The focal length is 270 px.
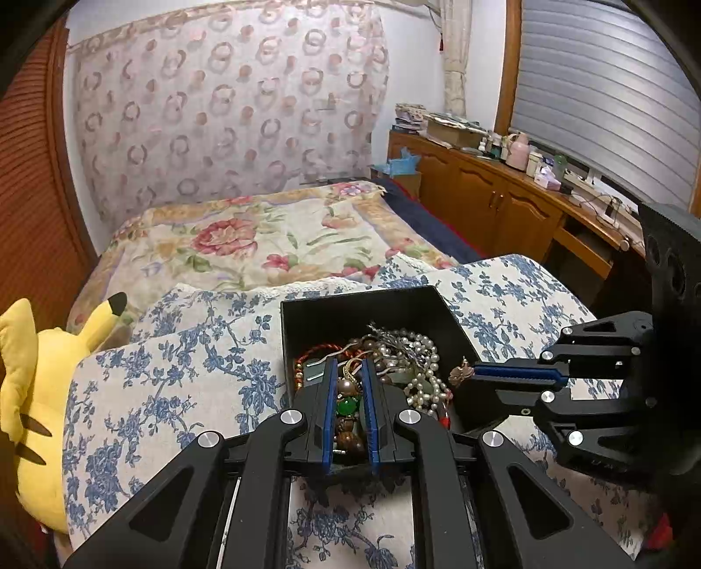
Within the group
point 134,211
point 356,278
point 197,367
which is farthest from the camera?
point 134,211

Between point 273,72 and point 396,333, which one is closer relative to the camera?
point 396,333

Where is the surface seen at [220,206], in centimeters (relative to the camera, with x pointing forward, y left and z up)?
(109.4, 60.0, 42.5)

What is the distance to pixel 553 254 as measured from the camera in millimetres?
1087

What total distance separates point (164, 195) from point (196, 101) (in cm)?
69.6

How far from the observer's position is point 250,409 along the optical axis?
0.615ft

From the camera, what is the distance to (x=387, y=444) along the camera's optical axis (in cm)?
7.2

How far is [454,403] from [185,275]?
2.672ft

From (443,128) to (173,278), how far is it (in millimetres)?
1714

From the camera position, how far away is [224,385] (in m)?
0.200

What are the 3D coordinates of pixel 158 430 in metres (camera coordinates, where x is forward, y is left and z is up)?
(0.158, 0.156, -0.108)

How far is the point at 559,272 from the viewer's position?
1.222 m

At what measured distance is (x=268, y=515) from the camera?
0.138 ft

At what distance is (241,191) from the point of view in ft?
5.742

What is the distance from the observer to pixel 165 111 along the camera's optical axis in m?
1.106

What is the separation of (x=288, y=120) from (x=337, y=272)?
1.460 m

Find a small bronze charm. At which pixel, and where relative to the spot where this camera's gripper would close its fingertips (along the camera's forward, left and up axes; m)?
(460, 373), offset (0.007, -0.061, -0.007)

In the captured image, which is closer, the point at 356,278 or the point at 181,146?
the point at 356,278
